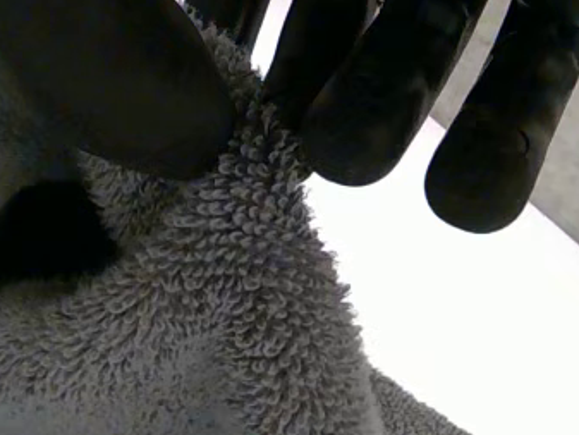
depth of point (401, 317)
~41.3 centimeters

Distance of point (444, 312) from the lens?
~43.9 centimeters

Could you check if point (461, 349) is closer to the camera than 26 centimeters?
nope

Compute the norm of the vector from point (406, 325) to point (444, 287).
~6.1 centimeters

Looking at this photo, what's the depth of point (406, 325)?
~41.0 centimeters

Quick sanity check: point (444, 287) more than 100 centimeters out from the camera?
nope

